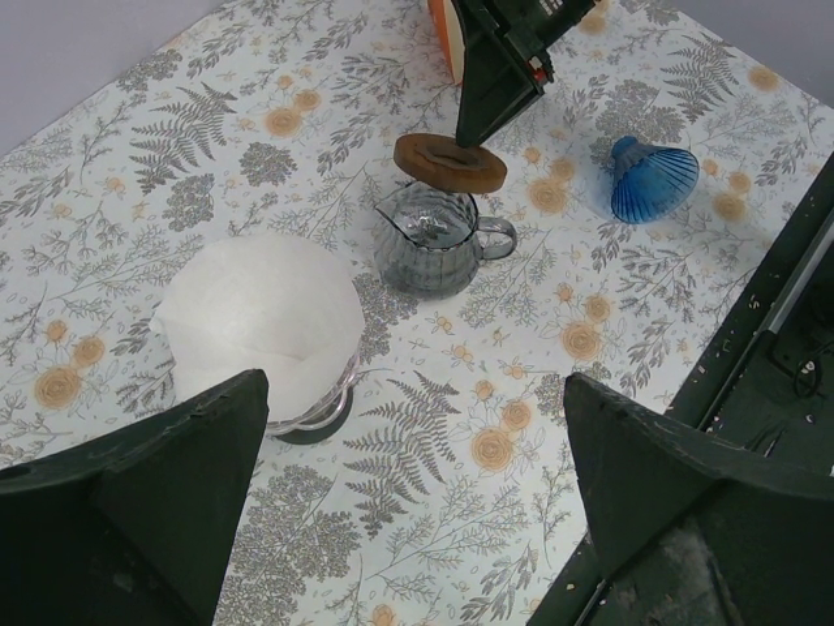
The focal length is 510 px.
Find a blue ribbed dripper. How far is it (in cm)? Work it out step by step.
Pixel: (650, 176)
Edges: (614, 179), (697, 181)
Size in the image = √((697 - 614)² + (181 - 179)²) = 83 px
Physical size ≈ 9.1 cm
Depth = focal length × physical size / size in the image = 510 × 9.1 / 83 = 55.9 cm
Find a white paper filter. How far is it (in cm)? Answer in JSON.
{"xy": [269, 320], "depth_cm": 29.3}
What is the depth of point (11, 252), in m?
0.505
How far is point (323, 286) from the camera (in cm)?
28.0
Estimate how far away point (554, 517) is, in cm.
46.8
